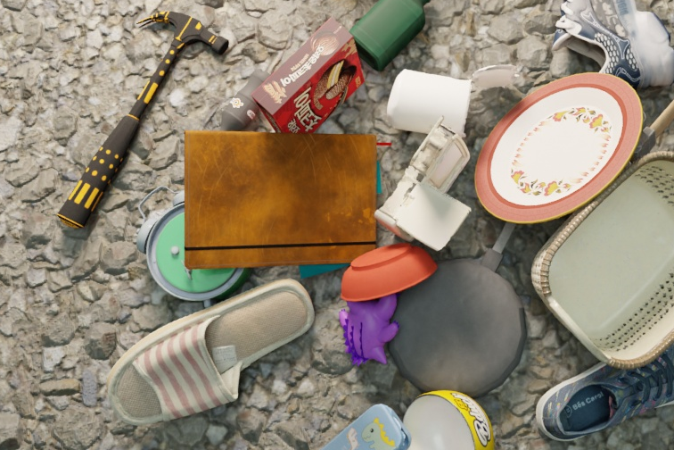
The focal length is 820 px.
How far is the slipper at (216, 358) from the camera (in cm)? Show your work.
Opposite edges: (108, 399), (314, 315)
Real size across the line of sight ~ 26.8 cm
Size in pixels = sqrt((314 - 108)**2 + (399 - 315)**2) = 222 px
Depth = focal length * real size / size in pixels = 820 * 26.8 / 222 = 99.0 cm
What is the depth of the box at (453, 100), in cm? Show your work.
Opposite edges: (389, 94), (514, 88)
Real size across the line of sight ~ 16.3 cm
Size in pixels = sqrt((514 - 389)**2 + (94 - 88)**2) = 125 px
Depth = focal length * real size / size in pixels = 820 * 16.3 / 125 = 106.9 cm
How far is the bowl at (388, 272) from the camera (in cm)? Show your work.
Opposite edges: (341, 294), (436, 262)
Real size across the line of sight ~ 12.1 cm
Size in pixels = sqrt((436 - 341)**2 + (294 - 262)**2) = 100 px
Depth = focal length * real size / size in pixels = 820 * 12.1 / 100 = 99.2 cm
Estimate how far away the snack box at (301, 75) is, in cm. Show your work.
Opposite edges: (269, 123), (355, 40)
Real size across the line of sight ~ 14.9 cm
Size in pixels = sqrt((355 - 269)**2 + (123 - 40)**2) = 120 px
Depth = focal length * real size / size in pixels = 820 * 14.9 / 120 = 101.8 cm
